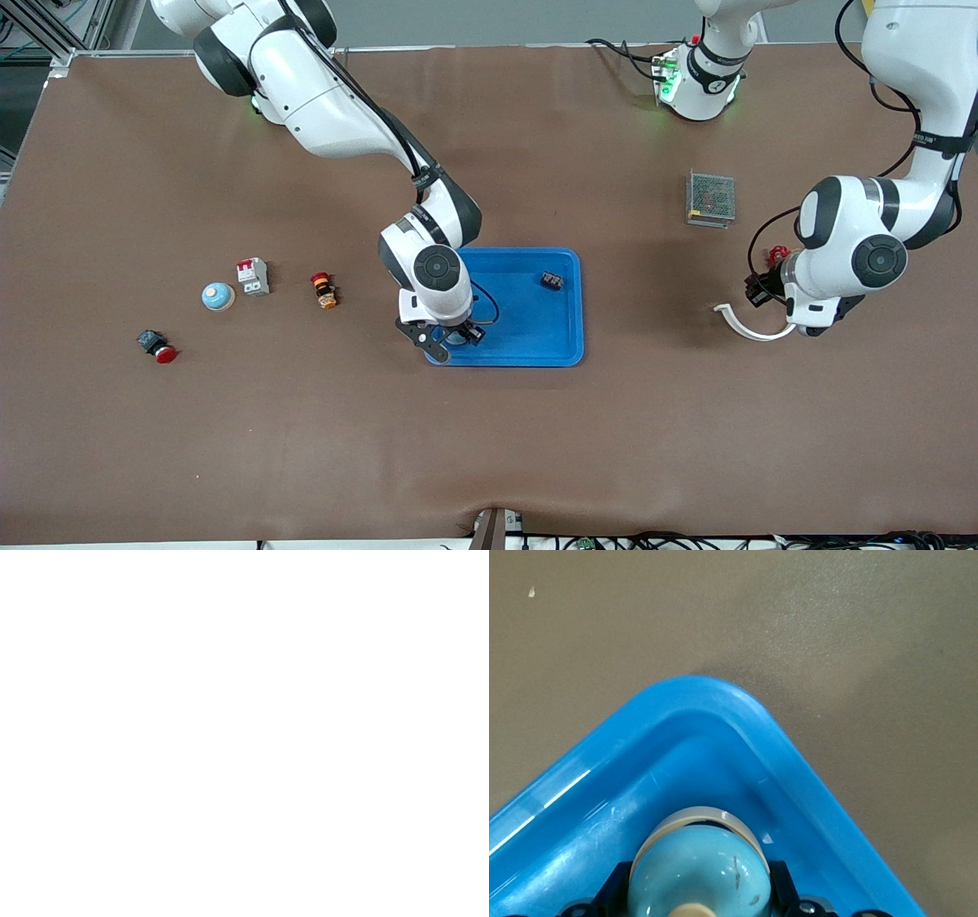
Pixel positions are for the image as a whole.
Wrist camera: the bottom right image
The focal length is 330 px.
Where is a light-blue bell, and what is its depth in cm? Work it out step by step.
Position in the image: (700, 890)
Opposite edges: (628, 890), (771, 890)
Span in the image = 771 - 628 = 143 px
Actual span ≈ 5.6 cm
Depth = focal length * actual span / span in the image = 330 * 5.6 / 143 = 12.9 cm
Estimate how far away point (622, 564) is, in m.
0.151
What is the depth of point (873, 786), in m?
0.160
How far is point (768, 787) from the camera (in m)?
0.153
